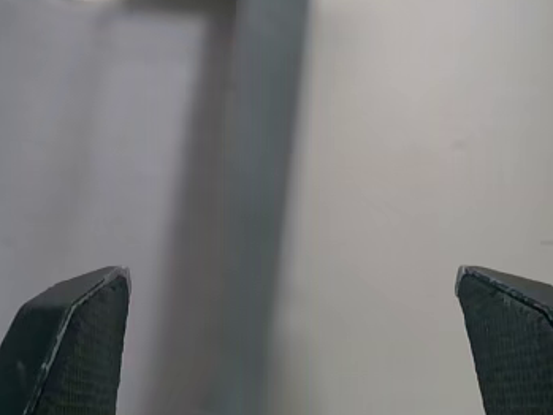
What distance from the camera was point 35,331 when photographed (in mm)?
70

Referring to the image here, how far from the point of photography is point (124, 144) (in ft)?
0.630

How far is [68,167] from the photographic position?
189 millimetres

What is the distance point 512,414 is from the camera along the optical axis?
8.5cm

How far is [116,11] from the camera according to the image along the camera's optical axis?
8.45 inches

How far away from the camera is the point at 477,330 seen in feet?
0.331

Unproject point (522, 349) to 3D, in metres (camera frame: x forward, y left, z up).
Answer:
(0.083, -0.032, -0.019)

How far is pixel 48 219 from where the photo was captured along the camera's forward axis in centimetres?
18.0

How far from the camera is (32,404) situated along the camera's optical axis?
61 mm

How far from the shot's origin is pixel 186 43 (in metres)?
0.205
